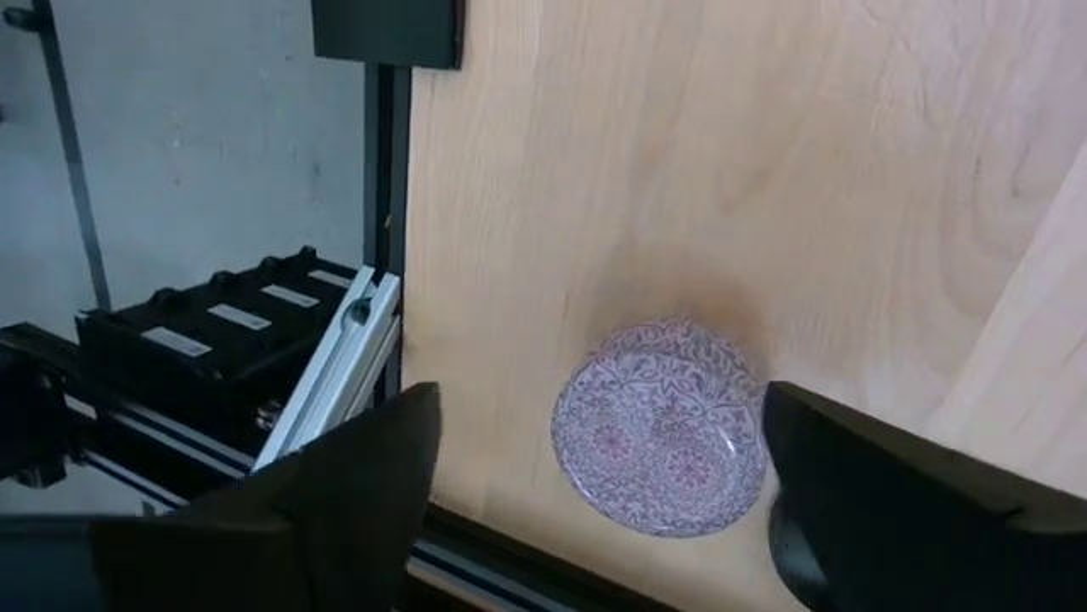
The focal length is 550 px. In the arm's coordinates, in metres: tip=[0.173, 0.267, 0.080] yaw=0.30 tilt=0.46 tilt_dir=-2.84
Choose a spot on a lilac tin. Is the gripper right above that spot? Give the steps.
Lilac tin: at (659, 427)
Where the gripper would land: (686, 292)
Offset right in the picture ≈ 0.004 m
Offset up in the picture ≈ -0.026 m
Picture right, in the arm's axes = (cos(yaw), sin(yaw)) = (cos(0.30), sin(0.30)) = (0.955, 0.296)
Picture up, in the arm's axes = (-sin(yaw), cos(yaw)) = (-0.296, 0.955)
Move = offset right * picture right + offset up * picture up = 0.004 * (0.955, 0.296) + (-0.026) * (-0.296, 0.955) = (0.012, -0.024) m
Goal = tip + move = (0.173, 0.267) + (0.012, -0.024) = (0.185, 0.243) m
Length of the move = sqrt(0.012^2 + (-0.024)^2) = 0.027 m
Lined up (within 0.02 m)? 0.027 >= 0.02, so no
